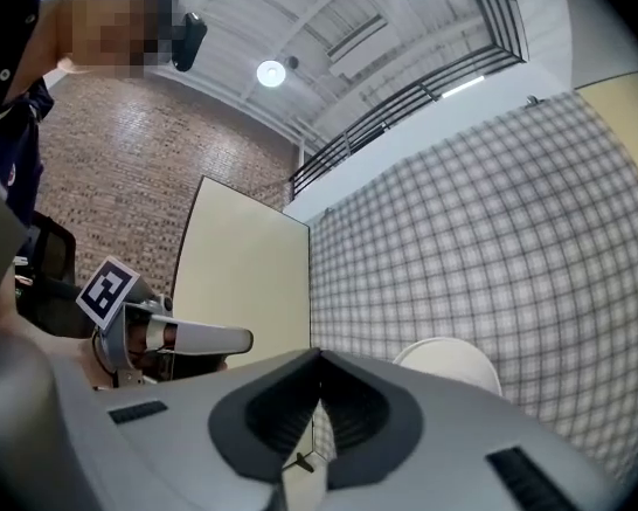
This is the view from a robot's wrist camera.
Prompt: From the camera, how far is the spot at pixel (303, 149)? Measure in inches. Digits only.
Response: 170.3

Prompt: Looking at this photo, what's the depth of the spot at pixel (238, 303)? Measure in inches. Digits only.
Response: 34.2

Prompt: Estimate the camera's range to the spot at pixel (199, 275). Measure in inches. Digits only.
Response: 29.7

